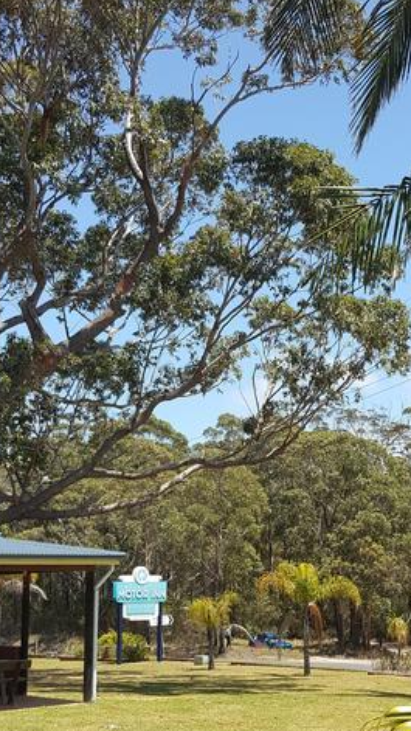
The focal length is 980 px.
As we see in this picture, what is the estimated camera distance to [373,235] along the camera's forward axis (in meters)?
6.39

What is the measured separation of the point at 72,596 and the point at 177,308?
68.0ft

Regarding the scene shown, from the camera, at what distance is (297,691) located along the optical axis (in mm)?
18347

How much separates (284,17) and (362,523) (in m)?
31.6

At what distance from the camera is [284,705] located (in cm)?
1562

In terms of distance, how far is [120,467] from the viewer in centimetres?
3798

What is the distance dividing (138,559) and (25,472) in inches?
782

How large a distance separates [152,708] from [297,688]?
5.06m

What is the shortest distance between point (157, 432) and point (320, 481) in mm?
7640

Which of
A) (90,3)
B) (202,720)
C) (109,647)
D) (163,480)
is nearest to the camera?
(202,720)

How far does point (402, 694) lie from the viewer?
18.2 metres

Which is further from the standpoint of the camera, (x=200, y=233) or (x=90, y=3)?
(x=200, y=233)

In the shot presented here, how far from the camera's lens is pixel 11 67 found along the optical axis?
17.9 meters

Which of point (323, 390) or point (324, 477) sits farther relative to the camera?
point (324, 477)

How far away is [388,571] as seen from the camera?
117 ft

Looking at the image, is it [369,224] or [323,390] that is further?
[323,390]

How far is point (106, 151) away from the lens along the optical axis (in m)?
19.7

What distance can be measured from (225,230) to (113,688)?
30.7 ft

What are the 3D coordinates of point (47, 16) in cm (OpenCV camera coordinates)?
(-269, -595, 1748)

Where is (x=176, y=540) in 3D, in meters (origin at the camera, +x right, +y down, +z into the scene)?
(-1.14, 6.79, 37.75)

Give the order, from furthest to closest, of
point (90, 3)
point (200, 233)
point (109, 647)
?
point (109, 647) → point (200, 233) → point (90, 3)

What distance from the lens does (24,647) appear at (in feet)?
56.3

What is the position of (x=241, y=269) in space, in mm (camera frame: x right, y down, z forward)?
(750, -1977, 20558)
